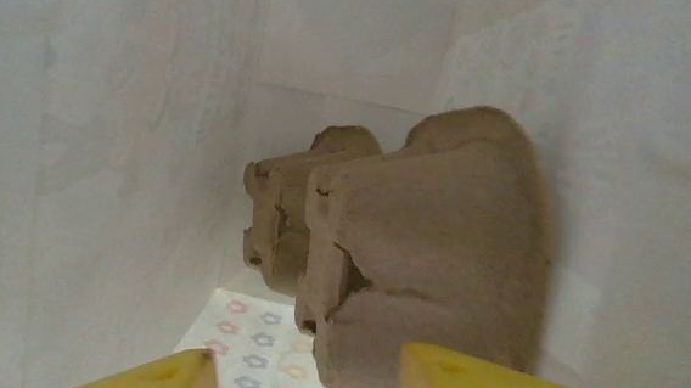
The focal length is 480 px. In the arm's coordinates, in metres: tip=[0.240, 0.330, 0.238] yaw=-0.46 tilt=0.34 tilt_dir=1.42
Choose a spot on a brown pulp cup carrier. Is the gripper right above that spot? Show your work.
Brown pulp cup carrier: pixel (436, 249)
Going straight down, the gripper lands at: (321, 308)
Error right in the image ≈ 0.029 m
Error up in the image ≈ 0.016 m
Image right, in the arm's axes = (cos(yaw), sin(yaw)) = (cos(-0.46), sin(-0.46)) = (0.896, -0.444)
Image up, in the arm's axes = (-sin(yaw), cos(yaw)) = (0.444, 0.896)
Move = error right · image right + error up · image up = 0.029 · (0.896, -0.444) + 0.016 · (0.444, 0.896) = (0.033, 0.001) m
Target = tip + move = (0.240, 0.330) + (0.033, 0.001) = (0.273, 0.331) m
Length of the move = √(0.033² + 0.001²) = 0.033 m
Lined up (within 0.02 m)? 0.033 ≥ 0.02, so no
